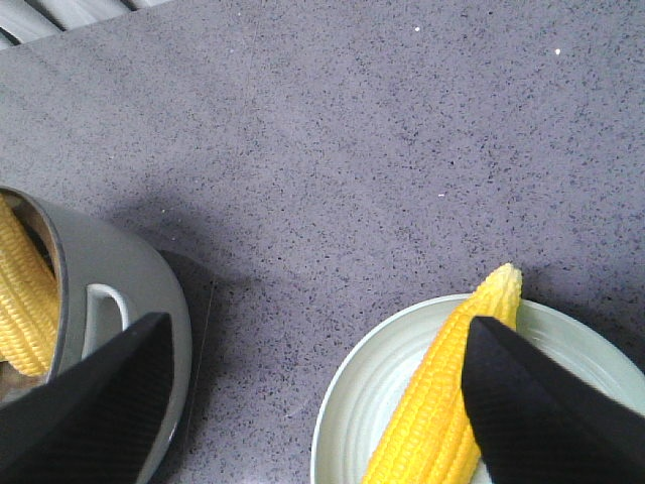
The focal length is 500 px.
Q: For this image, determine the depth of the spot at (607, 289).
(A) 14.2 cm
(B) 29.6 cm
A: B
Q: What's the distance from my viewpoint to the spot at (447, 83)?
(A) 39.6 cm
(B) 76.3 cm
A: A
Q: Which of the spot at (518, 444) and the spot at (347, 54) is the camera farther from?
(A) the spot at (347, 54)
(B) the spot at (518, 444)
A: A
